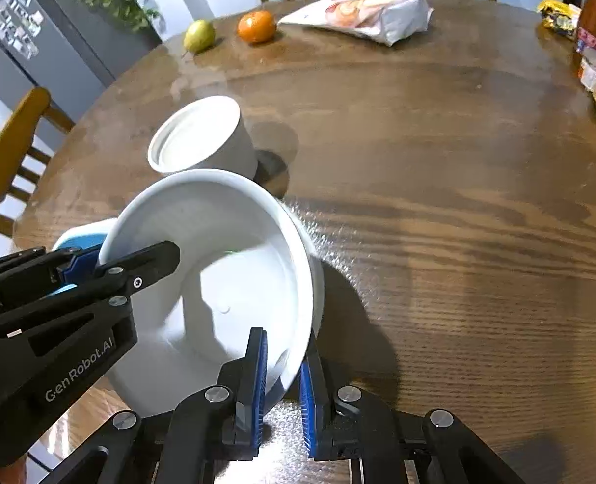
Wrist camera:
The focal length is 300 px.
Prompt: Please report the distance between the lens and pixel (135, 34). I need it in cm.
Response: 106.0 cm from the camera.

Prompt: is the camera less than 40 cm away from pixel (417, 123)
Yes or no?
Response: yes

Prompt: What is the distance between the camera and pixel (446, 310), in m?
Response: Its depth is about 0.173 m.

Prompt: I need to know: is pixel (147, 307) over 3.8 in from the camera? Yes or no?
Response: yes

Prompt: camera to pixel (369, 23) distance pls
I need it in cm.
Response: It's roughly 29.8 cm from the lens.

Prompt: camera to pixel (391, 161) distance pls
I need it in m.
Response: I'd estimate 0.237 m.

